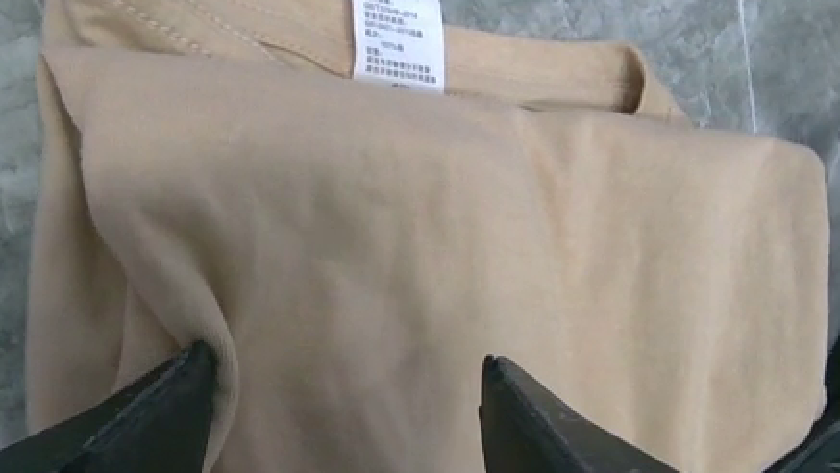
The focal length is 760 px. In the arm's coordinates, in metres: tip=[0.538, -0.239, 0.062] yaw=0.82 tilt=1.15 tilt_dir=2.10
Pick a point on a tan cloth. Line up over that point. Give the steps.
Tan cloth: pixel (362, 237)
Going straight down, the gripper lands at: (326, 370)
Gap right in the picture ≈ 0.005 m
Gap up in the picture ≈ 0.028 m
Picture right, in the arm's axes = (cos(yaw), sin(yaw)) = (cos(0.82), sin(0.82)) = (0.682, 0.731)
Picture up, in the arm's axes = (-sin(yaw), cos(yaw)) = (-0.731, 0.682)
Move = gap right * picture right + gap up * picture up = 0.005 * (0.682, 0.731) + 0.028 * (-0.731, 0.682) = (-0.017, 0.023) m
New position = tip + move = (0.538, -0.239) + (-0.017, 0.023) = (0.521, -0.216) m
Distance to move = sqrt((-0.017)^2 + 0.023^2) = 0.029 m
Lined up before the move (within 0.02 m)? 0.029 >= 0.02, so no
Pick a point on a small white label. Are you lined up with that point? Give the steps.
Small white label: pixel (400, 29)
Going straight down, the gripper lands at: (326, 370)
Gap right in the picture ≈ 0.030 m
Gap up in the picture ≈ 0.094 m
Picture right, in the arm's axes = (cos(yaw), sin(yaw)) = (cos(0.82), sin(0.82)) = (0.682, 0.731)
Picture up, in the arm's axes = (-sin(yaw), cos(yaw)) = (-0.731, 0.682)
Move = gap right * picture right + gap up * picture up = 0.030 * (0.682, 0.731) + 0.094 * (-0.731, 0.682) = (-0.048, 0.086) m
New position = tip + move = (0.538, -0.239) + (-0.048, 0.086) = (0.490, -0.153) m
Distance to move = sqrt((-0.048)^2 + 0.086^2) = 0.098 m
Lined up (within 0.02 m)? 0.098 >= 0.02, so no
